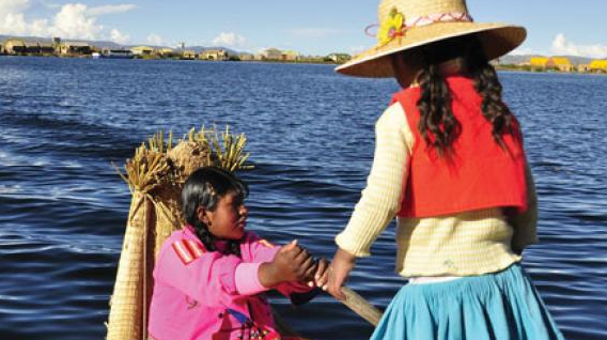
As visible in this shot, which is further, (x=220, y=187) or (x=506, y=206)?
(x=220, y=187)

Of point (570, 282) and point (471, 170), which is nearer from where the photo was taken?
point (471, 170)

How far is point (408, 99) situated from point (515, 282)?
741mm

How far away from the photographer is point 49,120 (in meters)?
24.5

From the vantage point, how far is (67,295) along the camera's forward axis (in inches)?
300

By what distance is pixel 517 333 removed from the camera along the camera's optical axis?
2.63 meters

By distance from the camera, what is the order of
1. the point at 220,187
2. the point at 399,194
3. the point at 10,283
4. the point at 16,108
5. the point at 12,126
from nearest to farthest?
the point at 399,194 → the point at 220,187 → the point at 10,283 → the point at 12,126 → the point at 16,108

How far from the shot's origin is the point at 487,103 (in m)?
2.49

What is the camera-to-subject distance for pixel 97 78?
6916cm

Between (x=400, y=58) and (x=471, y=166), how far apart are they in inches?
17.2

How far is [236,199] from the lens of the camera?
3.69 m

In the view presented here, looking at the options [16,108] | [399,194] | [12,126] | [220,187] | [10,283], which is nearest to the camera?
[399,194]

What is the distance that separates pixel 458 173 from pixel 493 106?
0.78ft

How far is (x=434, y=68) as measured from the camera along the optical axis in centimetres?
252

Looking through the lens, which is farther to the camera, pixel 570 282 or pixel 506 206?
pixel 570 282

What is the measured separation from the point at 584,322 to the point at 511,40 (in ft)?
17.1

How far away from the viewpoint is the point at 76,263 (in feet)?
28.2

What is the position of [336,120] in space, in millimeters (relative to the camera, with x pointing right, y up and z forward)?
(1258, 1918, 30955)

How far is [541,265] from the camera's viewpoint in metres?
9.10

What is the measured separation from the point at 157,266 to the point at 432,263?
1599mm

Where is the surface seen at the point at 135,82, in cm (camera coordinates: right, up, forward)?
(-1362, 705, 6448)

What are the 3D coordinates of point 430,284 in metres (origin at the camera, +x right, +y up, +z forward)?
(0.41, -0.37, 2.60)

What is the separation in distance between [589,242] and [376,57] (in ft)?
28.3
